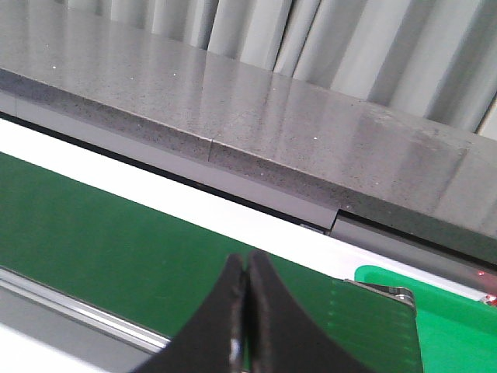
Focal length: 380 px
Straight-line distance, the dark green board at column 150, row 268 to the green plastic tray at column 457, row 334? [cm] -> About 39.3 cm.
